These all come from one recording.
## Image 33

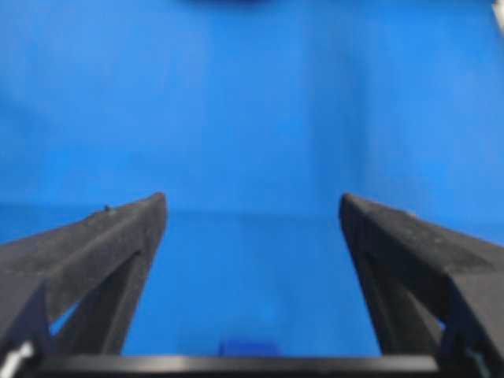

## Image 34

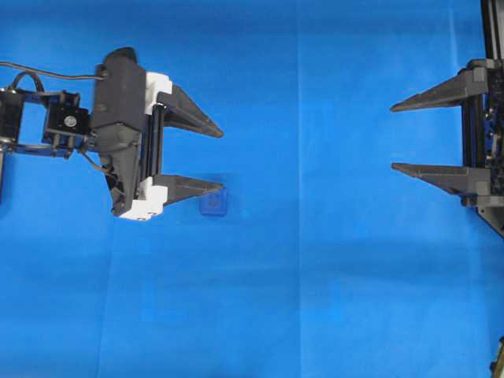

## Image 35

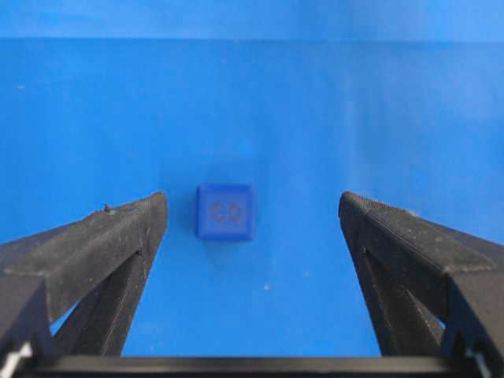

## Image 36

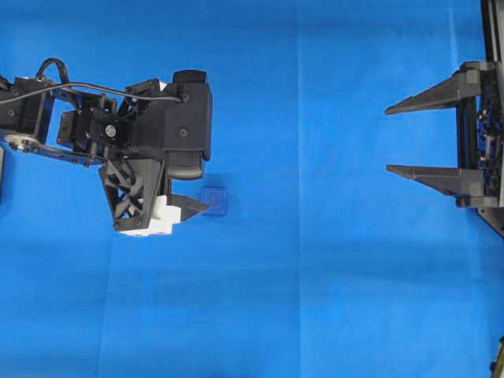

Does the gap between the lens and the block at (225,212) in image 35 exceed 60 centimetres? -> no
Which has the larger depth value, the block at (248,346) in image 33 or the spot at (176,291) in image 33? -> the spot at (176,291) in image 33
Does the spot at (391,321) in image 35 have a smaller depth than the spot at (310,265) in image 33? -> yes
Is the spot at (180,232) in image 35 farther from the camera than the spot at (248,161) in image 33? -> no
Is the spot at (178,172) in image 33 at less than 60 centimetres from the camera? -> yes
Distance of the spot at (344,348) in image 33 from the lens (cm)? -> 36.1 centimetres
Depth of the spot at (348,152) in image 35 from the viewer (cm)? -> 38.4 centimetres
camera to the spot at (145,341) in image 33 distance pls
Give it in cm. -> 35.2 centimetres
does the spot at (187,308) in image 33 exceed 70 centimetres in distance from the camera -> no
